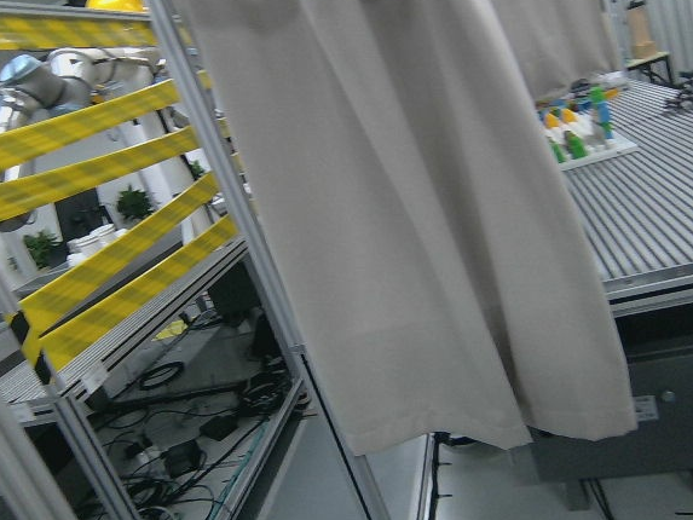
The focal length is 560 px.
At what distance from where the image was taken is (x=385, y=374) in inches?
42.89

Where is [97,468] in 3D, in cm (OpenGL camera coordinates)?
(-60.8, -51.0, -137.2)

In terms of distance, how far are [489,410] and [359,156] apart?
19.91 inches

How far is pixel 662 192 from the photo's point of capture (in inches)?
48.14

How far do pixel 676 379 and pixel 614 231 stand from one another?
36.1cm

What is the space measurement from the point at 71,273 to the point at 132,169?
481 millimetres

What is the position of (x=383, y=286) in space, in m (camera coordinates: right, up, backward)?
(0.069, -0.048, -1.039)

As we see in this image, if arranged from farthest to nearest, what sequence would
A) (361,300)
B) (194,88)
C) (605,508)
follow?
(605,508) > (361,300) > (194,88)

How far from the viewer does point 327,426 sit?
1.176 metres

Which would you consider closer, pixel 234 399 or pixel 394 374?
pixel 394 374

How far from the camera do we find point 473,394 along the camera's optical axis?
3.352 feet

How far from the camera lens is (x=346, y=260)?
103.7 centimetres

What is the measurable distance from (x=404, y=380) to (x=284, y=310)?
268 millimetres

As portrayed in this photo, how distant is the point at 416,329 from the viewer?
1.043m

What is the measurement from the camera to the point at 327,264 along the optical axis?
1.036 meters

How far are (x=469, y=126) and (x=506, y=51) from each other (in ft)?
0.391

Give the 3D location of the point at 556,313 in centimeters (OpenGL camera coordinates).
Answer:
(34.1, -8.7, -91.1)

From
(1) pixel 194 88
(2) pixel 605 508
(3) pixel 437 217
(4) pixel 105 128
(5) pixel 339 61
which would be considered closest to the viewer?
(5) pixel 339 61

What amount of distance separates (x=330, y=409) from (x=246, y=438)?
119.3cm

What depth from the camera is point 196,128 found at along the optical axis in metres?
0.988

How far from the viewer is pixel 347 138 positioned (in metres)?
0.961

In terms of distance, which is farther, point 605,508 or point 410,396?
point 605,508

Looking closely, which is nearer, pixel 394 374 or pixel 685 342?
pixel 394 374
